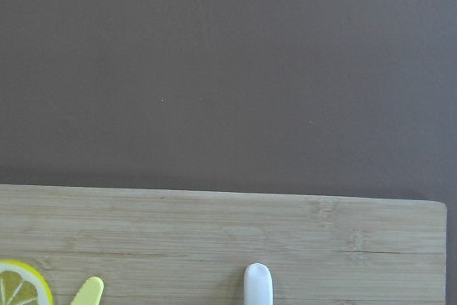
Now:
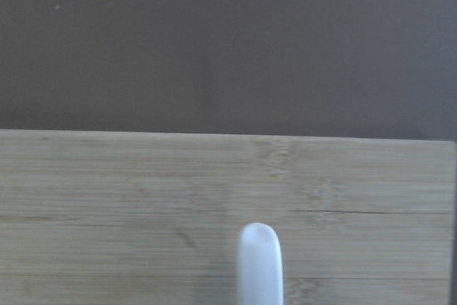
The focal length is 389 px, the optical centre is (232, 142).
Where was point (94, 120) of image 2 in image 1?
[191, 183]
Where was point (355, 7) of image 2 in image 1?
[374, 106]
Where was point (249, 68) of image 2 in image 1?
[301, 147]
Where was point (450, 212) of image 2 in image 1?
[444, 253]
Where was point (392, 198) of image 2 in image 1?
[403, 242]
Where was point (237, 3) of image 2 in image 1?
[292, 101]
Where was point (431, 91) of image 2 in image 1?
[427, 165]
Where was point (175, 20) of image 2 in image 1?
[249, 112]
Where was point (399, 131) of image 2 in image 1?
[406, 193]
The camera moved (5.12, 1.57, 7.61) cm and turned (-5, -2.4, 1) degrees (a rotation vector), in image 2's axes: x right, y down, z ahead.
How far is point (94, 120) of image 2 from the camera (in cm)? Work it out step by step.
Match in image 1: (191, 183)
Lens distortion: small
With the camera's turn undone = (191, 183) rotated by (5, 2.4, -1) degrees = (208, 149)
Parallax in x = 208 - 94 = 114 px
Pixels from centre = 208 - 232 = -24 px
Depth = (focal length * move right - pixels from centre * move ahead) / parallax = (389 * 5.12 - (-24) * 7.61) / 114 = (1991.68 - (-182.64)) / 114 = 2174.32 / 114 = 19.1 cm
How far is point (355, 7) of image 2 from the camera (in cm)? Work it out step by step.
Match in image 1: (374, 106)
Lens distortion: small
With the camera's turn undone = (374, 106) rotated by (5, 2.4, -1) degrees = (394, 68)
Parallax in y = 68 - 7 = 61 px
Pixels from centre = 68 - 142 = -74 px
Depth = (focal length * move down - pixels from centre * move ahead) / parallax = (389 * 1.57 - (-74) * 7.61) / 61 = (610.73 - (-563.14)) / 61 = 1173.87 / 61 = 19.2 cm
